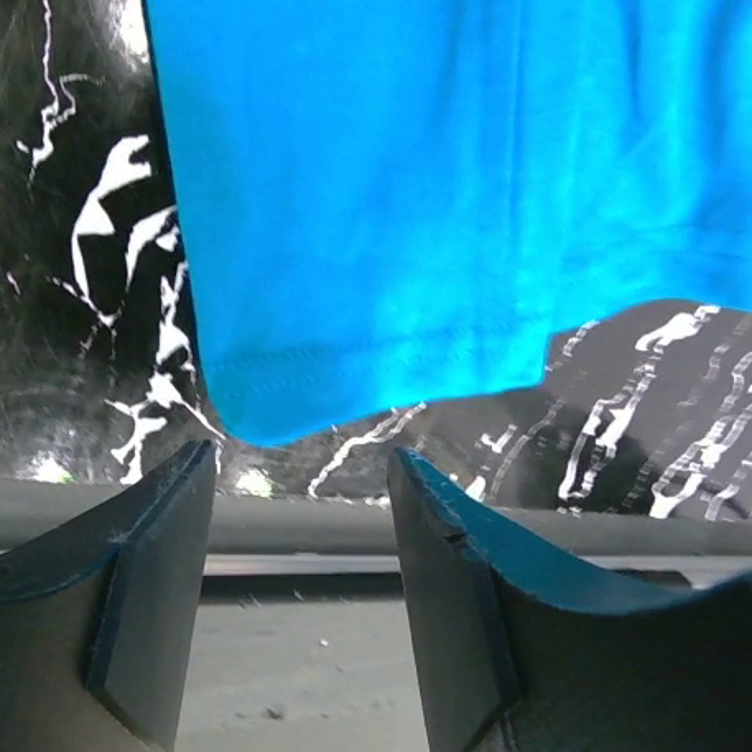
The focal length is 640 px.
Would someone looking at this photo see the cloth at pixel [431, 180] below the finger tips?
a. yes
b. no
b. no

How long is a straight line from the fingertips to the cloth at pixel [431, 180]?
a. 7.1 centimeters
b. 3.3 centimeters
a. 7.1 centimeters

